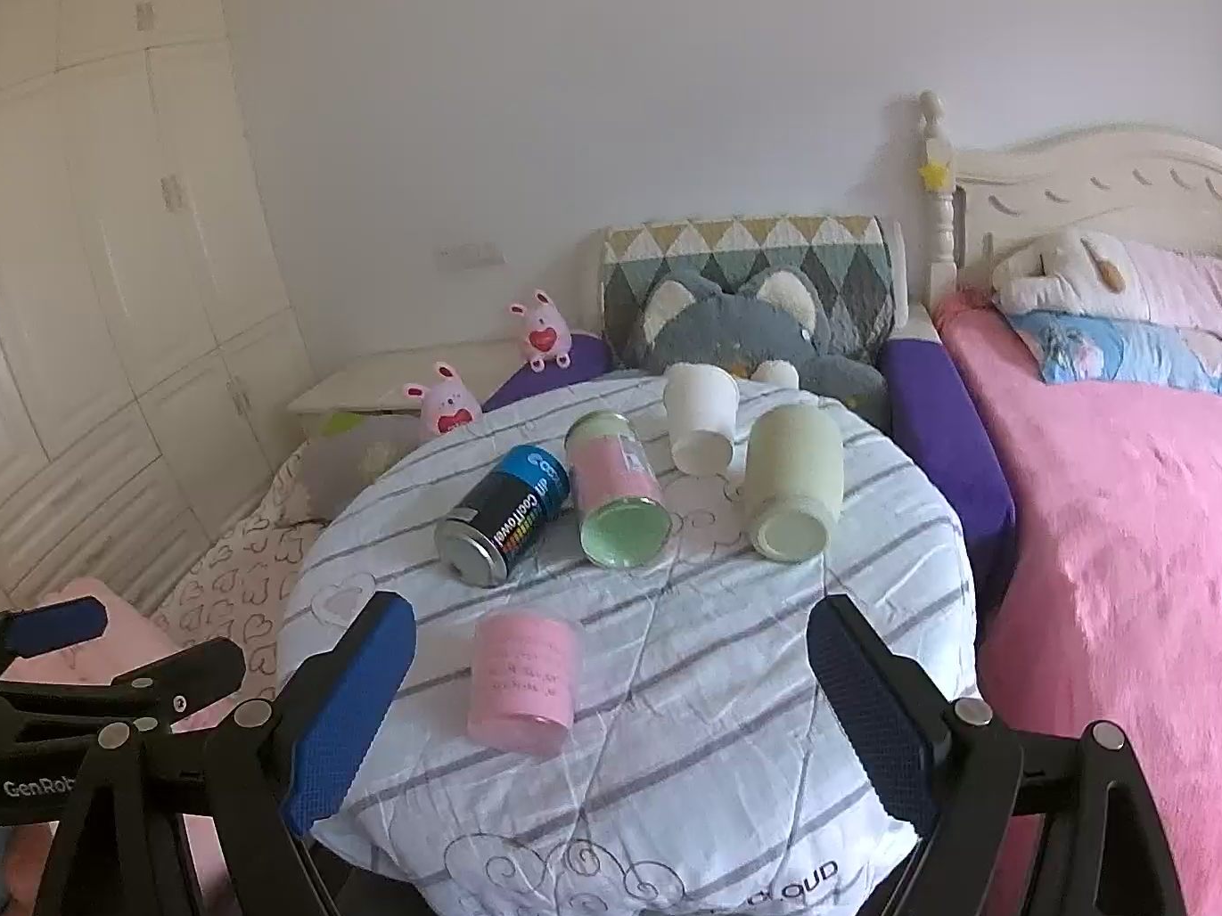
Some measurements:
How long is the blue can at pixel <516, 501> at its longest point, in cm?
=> The longest visible dimension of the blue can at pixel <516, 501> is 12.0 cm.
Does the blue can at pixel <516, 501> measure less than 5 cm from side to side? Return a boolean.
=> False
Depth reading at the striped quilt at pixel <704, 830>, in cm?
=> The estimated depth of the striped quilt at pixel <704, 830> from the camera is 21.5 cm.
